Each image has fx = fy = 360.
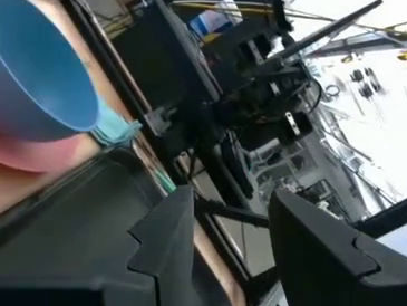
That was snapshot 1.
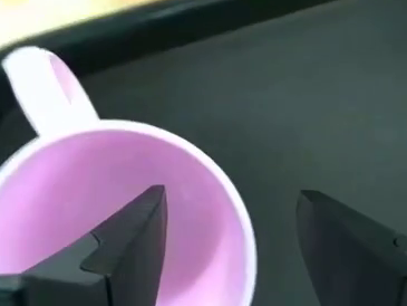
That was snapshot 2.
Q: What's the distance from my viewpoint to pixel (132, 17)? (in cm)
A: 18.5 centimetres
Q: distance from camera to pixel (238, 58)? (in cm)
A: 21.0 centimetres
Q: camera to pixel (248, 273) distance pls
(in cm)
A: 12.8 centimetres
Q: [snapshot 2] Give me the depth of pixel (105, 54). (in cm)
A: 19.0 centimetres
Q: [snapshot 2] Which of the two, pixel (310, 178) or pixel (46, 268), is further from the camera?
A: Pixel (310, 178)
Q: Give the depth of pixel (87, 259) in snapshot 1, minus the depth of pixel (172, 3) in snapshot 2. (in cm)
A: 12.8 centimetres
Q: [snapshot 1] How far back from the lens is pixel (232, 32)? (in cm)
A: 142.7 centimetres
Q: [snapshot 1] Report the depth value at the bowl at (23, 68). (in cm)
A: 38.3 centimetres
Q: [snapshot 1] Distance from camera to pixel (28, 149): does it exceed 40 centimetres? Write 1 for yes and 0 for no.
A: 0
